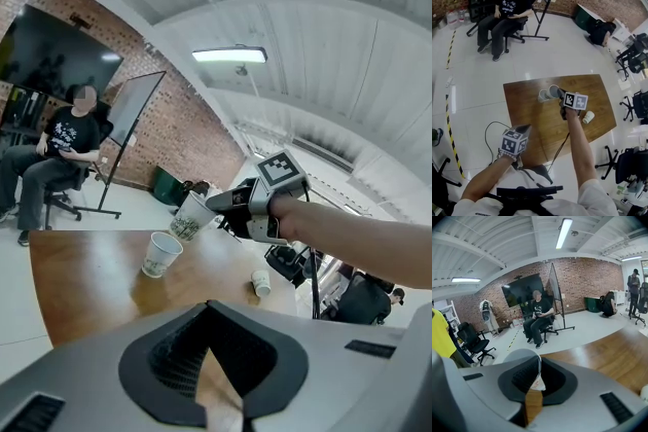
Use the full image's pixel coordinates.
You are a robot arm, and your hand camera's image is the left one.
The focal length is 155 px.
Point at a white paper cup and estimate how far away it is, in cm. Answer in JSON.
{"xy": [162, 254], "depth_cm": 30.8}
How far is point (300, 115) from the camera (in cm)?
236.7
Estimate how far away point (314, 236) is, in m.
0.203
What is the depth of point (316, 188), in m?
4.494
